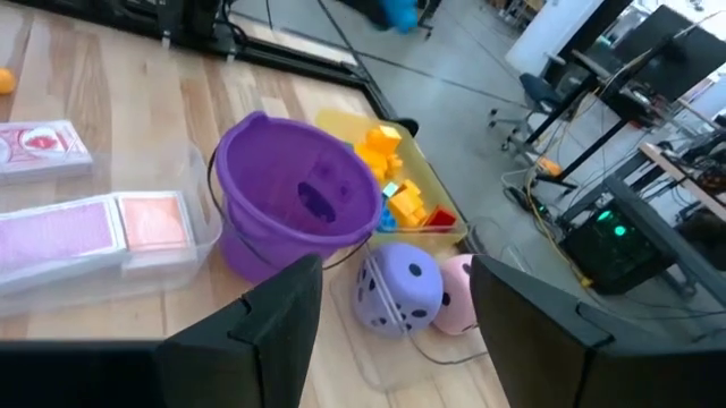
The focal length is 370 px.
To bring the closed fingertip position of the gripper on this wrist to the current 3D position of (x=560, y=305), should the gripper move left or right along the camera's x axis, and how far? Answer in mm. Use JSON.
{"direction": "right", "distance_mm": 29}

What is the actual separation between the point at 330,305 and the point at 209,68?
1.543 ft

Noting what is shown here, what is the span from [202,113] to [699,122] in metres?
3.540

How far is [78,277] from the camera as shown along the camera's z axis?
1.029 ft

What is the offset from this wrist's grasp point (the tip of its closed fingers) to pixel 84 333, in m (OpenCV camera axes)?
(-0.240, 0.087, 0.192)

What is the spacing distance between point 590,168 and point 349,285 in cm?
366.6

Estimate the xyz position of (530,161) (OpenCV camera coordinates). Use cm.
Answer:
(153.3, -40.1, 337.0)

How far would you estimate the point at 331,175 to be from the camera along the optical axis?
436 millimetres

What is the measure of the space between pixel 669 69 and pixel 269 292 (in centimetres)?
344.5

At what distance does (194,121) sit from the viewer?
532 millimetres

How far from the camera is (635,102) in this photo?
2.729 m

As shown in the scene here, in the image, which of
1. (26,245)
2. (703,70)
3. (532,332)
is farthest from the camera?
(703,70)

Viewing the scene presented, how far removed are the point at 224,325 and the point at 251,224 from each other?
0.256m

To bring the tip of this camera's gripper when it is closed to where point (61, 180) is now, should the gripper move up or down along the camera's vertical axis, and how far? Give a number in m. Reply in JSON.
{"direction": "up", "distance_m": 0.044}

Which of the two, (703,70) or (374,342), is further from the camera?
(703,70)

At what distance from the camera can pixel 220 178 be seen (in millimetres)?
306

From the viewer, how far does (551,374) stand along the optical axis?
2.67 inches

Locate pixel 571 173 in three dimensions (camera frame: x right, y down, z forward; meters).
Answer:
(1.942, -0.292, 3.424)

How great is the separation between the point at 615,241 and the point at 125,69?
291.9 centimetres

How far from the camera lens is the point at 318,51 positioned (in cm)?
90.0

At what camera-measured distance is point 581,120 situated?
363.9 centimetres

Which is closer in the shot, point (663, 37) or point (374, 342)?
point (374, 342)

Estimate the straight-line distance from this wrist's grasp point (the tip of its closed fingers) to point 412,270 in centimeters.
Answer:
31.5

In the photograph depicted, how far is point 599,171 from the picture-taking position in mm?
3374

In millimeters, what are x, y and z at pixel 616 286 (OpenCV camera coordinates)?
(1762, 563, 2543)

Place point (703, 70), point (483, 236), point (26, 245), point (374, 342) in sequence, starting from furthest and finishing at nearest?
point (703, 70)
point (483, 236)
point (374, 342)
point (26, 245)

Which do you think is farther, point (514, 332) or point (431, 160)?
point (431, 160)
